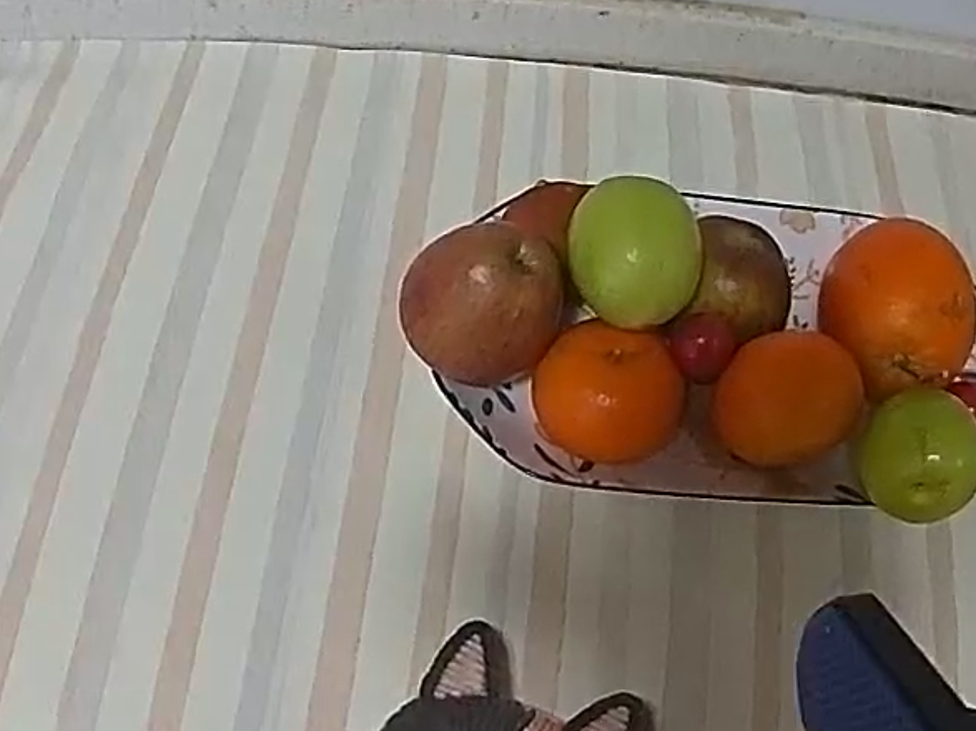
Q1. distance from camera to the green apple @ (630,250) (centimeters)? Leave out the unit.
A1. 38.9

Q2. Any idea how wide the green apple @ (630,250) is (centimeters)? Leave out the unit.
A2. 5.5

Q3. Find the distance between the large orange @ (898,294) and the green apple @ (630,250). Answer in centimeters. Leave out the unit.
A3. 12.1

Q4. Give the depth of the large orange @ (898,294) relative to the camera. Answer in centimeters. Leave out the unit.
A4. 38.9

